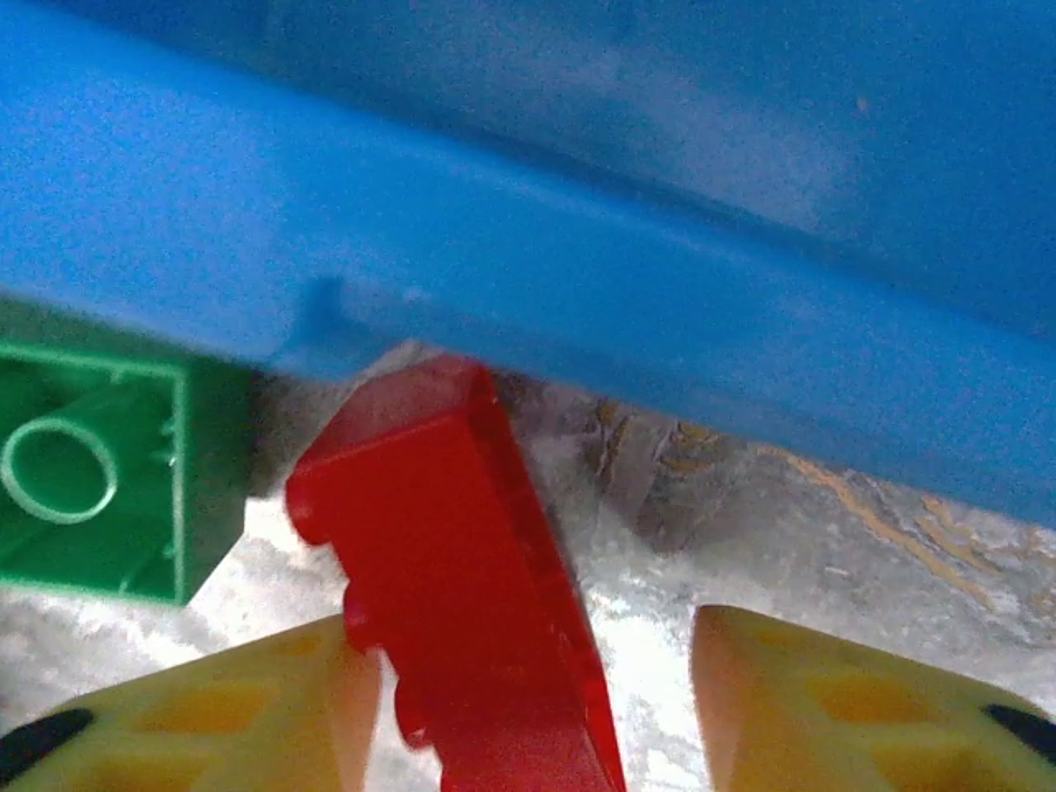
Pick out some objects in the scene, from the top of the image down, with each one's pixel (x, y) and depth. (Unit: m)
- blue plastic bin: [825, 230]; 0.089 m
- green toy brick: [124, 457]; 0.077 m
- red toy brick: [421, 487]; 0.072 m

